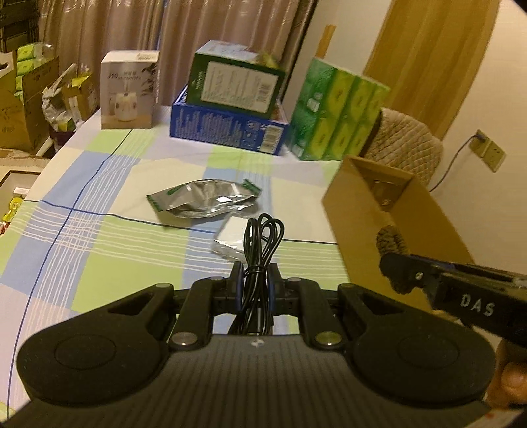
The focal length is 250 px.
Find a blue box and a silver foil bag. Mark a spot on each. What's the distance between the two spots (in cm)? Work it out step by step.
Blue box: pixel (191, 122), depth ≈ 53.3 cm
Silver foil bag: pixel (202, 198), depth ≈ 39.9 cm
Offset in the image plane ≈ 19.3 cm
Depth offset = 53.3 - 39.9 = 13.4 cm
Straight-line distance = √(offset in the image plane² + depth offset²) = √(19.3² + 13.4²) = 23.5 cm
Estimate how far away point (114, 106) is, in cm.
47.7
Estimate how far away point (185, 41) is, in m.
1.174
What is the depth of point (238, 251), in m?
0.344
